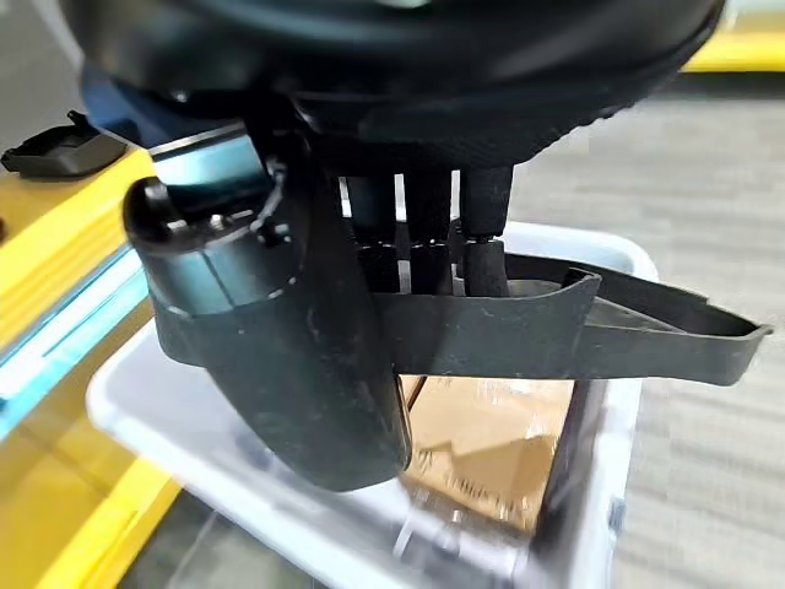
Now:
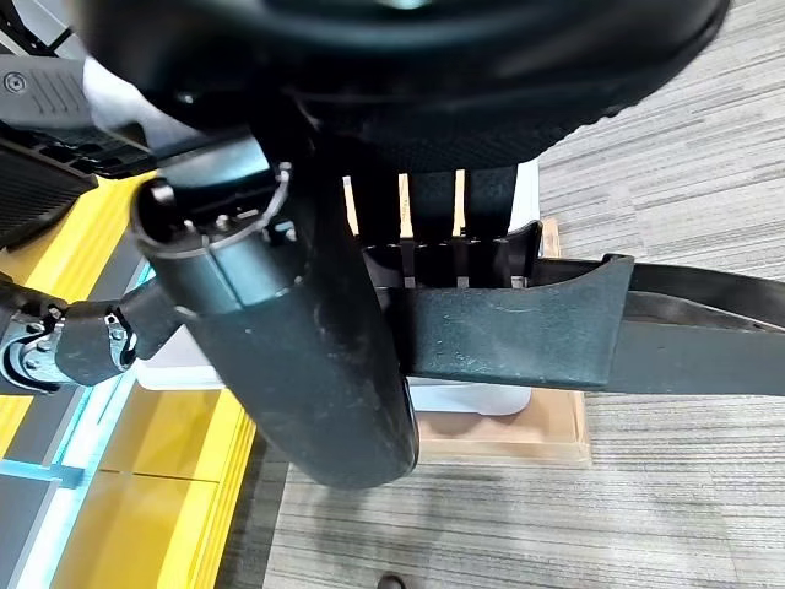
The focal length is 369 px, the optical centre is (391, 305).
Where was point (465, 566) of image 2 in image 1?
out of view
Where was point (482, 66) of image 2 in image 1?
on the gripper
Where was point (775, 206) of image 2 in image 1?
out of view
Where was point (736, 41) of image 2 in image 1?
out of view
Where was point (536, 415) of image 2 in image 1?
out of view
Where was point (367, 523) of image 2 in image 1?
out of view
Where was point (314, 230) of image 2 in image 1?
on the gripper
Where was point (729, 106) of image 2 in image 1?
out of view
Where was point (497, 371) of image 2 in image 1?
moved
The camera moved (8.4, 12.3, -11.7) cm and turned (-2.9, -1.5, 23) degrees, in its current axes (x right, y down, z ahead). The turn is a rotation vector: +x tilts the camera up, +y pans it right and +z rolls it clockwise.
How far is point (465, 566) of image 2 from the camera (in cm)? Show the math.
Same point in image 1: out of view, so can't triangulate
Depth by eye ≈ 65.5 cm
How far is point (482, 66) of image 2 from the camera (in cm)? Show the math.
Same point in image 1: it moves with the camera, so can't triangulate
Depth by eye ≈ 4.7 cm
